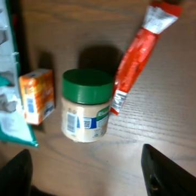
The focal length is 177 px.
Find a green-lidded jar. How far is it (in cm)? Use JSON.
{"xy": [85, 105], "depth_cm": 20.8}
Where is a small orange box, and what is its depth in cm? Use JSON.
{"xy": [36, 94], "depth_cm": 25.0}
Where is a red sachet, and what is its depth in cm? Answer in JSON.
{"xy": [139, 54], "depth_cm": 20.9}
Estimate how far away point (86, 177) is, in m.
0.355
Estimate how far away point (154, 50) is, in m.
0.217
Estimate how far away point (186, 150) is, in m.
0.254
